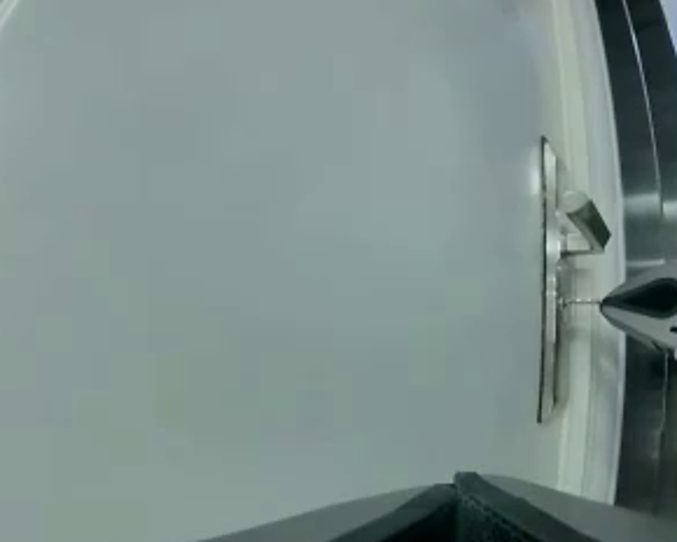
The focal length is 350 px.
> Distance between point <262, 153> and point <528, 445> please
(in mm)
341 mm
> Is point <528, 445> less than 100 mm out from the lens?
no
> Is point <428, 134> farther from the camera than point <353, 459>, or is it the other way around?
point <428, 134>
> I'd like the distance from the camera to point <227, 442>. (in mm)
129 mm
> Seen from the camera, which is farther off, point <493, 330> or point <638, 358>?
point <638, 358>
